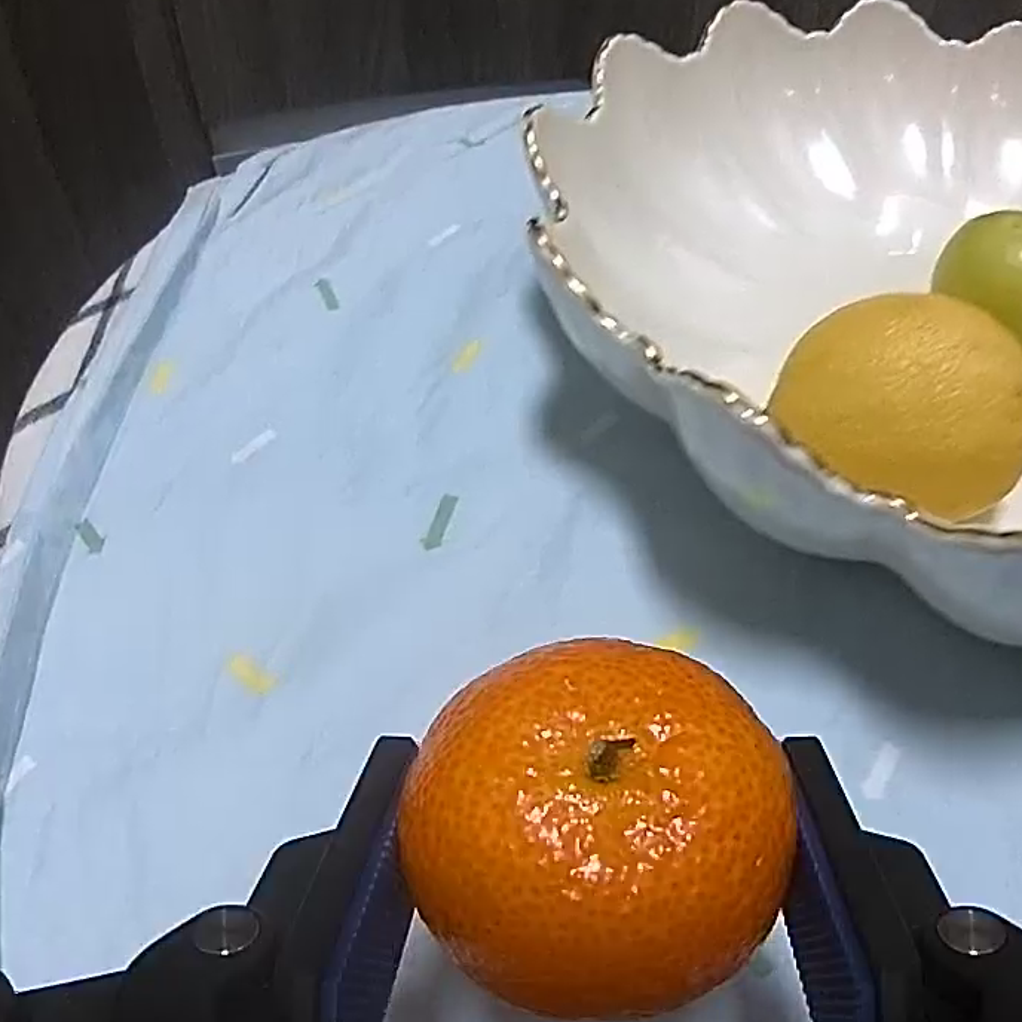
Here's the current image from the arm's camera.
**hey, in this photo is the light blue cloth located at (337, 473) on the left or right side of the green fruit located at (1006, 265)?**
left

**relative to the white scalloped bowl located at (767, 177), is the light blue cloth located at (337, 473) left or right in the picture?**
left

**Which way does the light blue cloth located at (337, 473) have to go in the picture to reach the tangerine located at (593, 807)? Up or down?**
down

